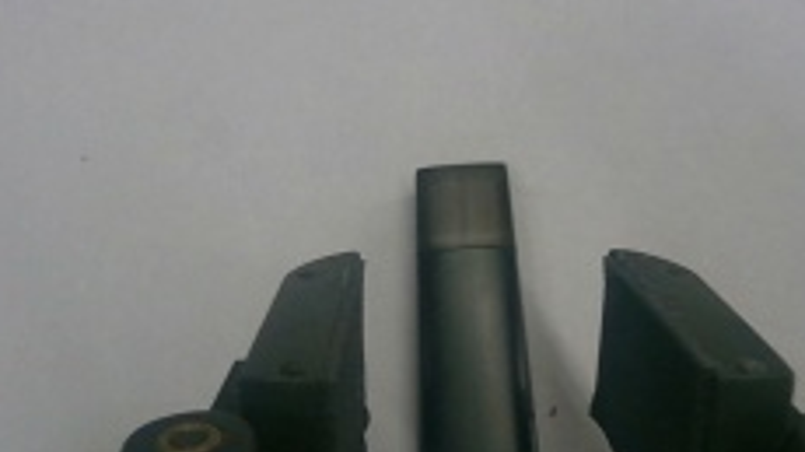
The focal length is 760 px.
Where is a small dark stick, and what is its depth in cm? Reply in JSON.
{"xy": [477, 348], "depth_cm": 11.6}
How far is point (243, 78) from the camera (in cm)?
14.4
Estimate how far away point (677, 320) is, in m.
0.082
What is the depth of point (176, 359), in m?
0.128
